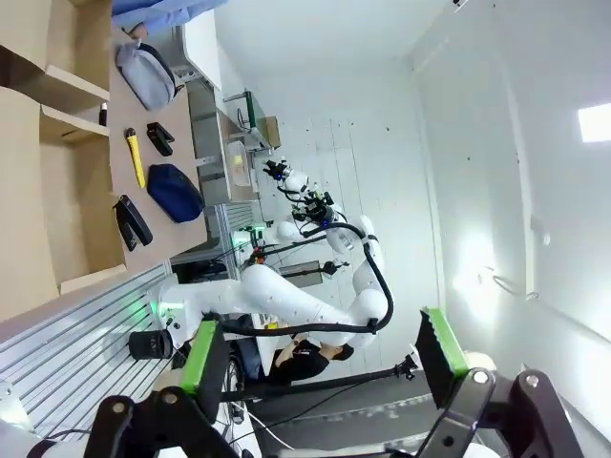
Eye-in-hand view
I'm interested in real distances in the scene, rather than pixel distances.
The distance of the point at (253, 127) from the point at (590, 176) is about 2.08 m.
The z-distance from the camera to the point at (253, 127) is 2.17 m.
The distance from the camera to the point at (415, 142) is 3.59 m.
In this image, the depth of the point at (590, 176) is roughly 1.41 m.
The camera is separated from the point at (543, 242) by 1.92 m.
